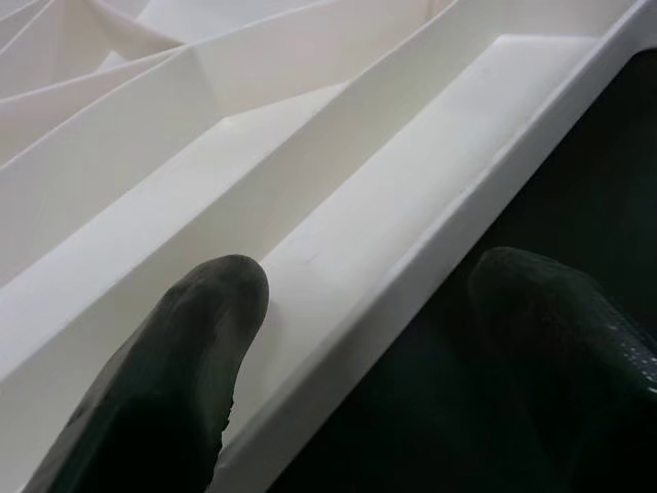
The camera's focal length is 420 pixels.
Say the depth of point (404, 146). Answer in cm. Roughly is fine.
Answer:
From where the picture was taken, point (404, 146) is about 16 cm away.
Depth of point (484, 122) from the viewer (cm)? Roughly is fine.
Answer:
Measured from the camera, point (484, 122) is 15 cm away.
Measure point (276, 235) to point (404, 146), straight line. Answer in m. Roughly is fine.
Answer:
The estimated distance from point (404, 146) to point (276, 235) is 0.06 m.
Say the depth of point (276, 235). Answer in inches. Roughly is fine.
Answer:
In this image, the depth of point (276, 235) is roughly 5 in.
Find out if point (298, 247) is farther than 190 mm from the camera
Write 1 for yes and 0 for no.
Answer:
0
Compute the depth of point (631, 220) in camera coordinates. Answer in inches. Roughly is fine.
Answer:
From the viewpoint of this photo, point (631, 220) is 5 in away.
